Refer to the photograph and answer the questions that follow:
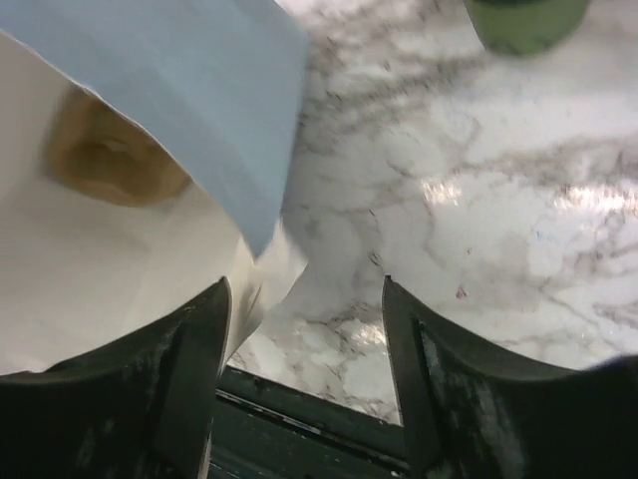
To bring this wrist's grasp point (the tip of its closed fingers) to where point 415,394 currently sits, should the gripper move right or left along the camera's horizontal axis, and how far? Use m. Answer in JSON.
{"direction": "right", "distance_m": 0.031}

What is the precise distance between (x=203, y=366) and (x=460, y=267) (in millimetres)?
212

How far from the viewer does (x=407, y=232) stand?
29.8 centimetres

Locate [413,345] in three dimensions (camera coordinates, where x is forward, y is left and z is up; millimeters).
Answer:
(105, -25, -28)

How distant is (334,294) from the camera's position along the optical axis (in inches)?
12.79

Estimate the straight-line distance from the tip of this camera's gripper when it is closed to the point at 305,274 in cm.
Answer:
18.9

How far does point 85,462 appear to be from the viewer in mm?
63

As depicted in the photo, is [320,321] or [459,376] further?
[320,321]

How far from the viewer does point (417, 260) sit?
11.58 inches

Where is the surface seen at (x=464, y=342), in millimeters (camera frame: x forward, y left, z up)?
(88, -32, -23)

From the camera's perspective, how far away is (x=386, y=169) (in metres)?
0.31

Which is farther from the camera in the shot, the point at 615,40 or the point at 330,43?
the point at 330,43

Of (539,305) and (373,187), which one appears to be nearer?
(539,305)

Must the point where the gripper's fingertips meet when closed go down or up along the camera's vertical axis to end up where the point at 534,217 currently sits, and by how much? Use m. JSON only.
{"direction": "up", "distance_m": 0.036}

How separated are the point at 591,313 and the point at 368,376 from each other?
16.0 centimetres

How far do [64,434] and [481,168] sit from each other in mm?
278

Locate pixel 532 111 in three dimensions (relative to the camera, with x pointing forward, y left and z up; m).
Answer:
(0.262, -0.143, 0.088)

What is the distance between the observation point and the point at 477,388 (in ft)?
0.20

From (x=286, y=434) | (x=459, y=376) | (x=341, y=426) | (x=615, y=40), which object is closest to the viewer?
(x=459, y=376)

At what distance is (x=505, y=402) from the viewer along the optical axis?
0.05m

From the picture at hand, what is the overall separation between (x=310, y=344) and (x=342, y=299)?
4.9 cm

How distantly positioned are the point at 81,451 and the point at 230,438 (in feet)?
1.14

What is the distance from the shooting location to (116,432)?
0.225 feet

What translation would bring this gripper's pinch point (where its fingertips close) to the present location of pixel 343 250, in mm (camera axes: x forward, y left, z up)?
(173, -24, 12)

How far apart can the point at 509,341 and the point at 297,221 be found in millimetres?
189

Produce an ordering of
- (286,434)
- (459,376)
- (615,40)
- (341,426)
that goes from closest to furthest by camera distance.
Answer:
(459,376), (615,40), (341,426), (286,434)

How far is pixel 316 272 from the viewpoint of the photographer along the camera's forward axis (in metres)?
0.33
